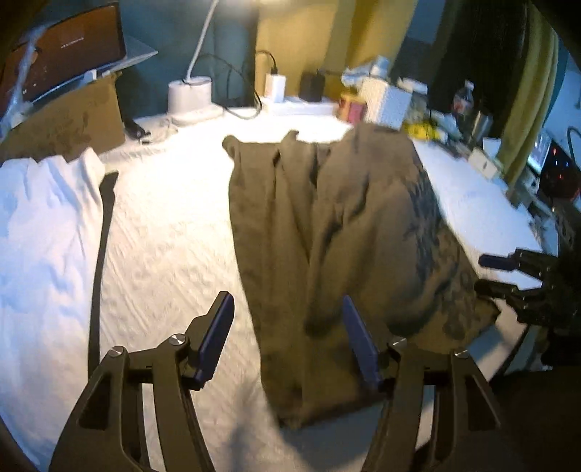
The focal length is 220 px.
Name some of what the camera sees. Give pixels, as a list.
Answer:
- brown box (90, 118)

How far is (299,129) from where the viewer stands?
36.2 cm

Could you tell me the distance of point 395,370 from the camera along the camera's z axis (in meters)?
0.062

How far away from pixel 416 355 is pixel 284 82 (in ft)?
1.524

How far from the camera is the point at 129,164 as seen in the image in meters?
0.238

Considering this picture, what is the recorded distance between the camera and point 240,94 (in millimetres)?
397

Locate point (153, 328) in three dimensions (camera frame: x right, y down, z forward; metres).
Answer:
(-0.098, 0.064, 0.131)

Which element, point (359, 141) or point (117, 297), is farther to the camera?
point (359, 141)

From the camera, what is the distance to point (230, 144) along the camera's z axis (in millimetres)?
280

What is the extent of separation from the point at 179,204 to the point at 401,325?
9.08 inches

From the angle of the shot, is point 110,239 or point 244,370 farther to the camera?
point 110,239

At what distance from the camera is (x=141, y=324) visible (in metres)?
0.130

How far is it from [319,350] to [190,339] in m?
0.082

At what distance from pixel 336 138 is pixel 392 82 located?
0.701ft

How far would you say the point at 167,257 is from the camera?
170 millimetres

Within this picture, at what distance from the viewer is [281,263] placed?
0.563 ft

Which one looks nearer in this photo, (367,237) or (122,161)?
(367,237)

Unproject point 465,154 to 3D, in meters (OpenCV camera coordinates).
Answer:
(0.495, -0.241, 0.444)
